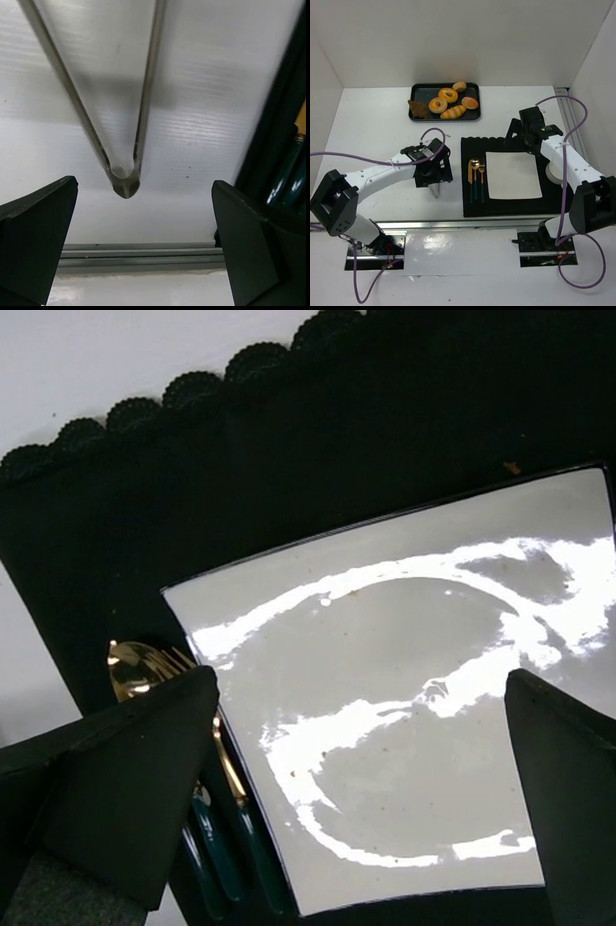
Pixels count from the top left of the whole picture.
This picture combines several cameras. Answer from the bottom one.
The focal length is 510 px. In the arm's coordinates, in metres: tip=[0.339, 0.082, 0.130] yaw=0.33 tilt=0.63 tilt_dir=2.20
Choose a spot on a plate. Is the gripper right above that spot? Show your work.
Plate: pixel (406, 644)
Going straight down, the gripper lands at: (411, 599)
Offset right in the image ~ -0.003 m
Offset up in the image ~ -0.023 m
Image right, in the arm's axes = (cos(yaw), sin(yaw)) = (cos(0.33), sin(0.33)) = (0.946, 0.324)
Image up, in the arm's axes = (-sin(yaw), cos(yaw)) = (-0.324, 0.946)
Move = offset right * image right + offset up * image up = -0.003 * (0.946, 0.324) + (-0.023) * (-0.324, 0.946) = (0.005, -0.023) m
Goal = tip + move = (0.339, 0.082) + (0.005, -0.023) = (0.344, 0.059) m
Distance to move = sqrt(0.005**2 + (-0.023)**2) = 0.024 m
Lined up (within 0.02 m)? 0.024 >= 0.02, so no
